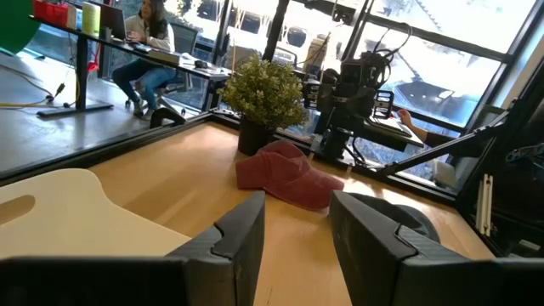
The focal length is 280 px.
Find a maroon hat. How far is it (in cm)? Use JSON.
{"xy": [278, 171], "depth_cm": 51.2}
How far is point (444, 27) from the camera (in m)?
2.791
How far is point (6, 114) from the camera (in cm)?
230.7
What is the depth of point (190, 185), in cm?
47.0
